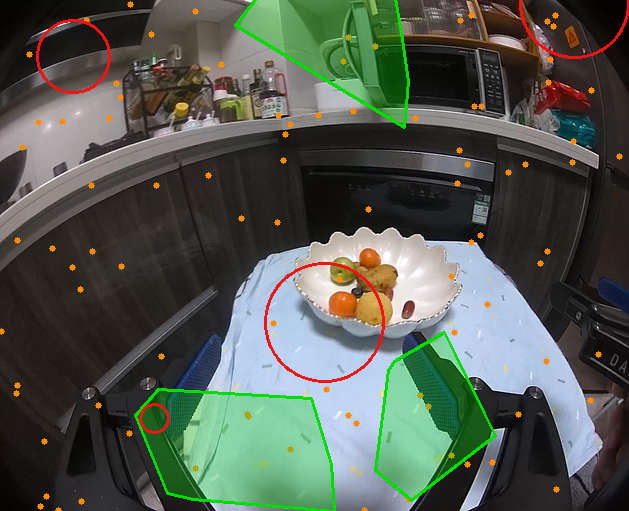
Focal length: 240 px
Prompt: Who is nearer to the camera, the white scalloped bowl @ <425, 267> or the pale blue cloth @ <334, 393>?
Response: the pale blue cloth

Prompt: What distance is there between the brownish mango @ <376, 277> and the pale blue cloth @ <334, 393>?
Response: 213 millimeters

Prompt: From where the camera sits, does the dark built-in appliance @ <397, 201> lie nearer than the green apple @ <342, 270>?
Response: no

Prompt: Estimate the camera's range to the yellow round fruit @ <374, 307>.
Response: 324 millimeters

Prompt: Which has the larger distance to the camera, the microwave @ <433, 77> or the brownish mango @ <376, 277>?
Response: the microwave

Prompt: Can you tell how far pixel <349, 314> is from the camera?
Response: 355 millimeters

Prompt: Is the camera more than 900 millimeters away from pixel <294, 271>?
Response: no

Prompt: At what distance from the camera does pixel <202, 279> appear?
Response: 562 millimeters

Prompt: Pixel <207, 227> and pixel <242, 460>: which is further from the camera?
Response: pixel <207, 227>

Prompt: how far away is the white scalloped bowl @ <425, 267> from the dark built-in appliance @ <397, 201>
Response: 280 millimeters

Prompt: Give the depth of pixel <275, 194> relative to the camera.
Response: 740 millimeters

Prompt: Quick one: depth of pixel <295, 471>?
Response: 188 millimeters

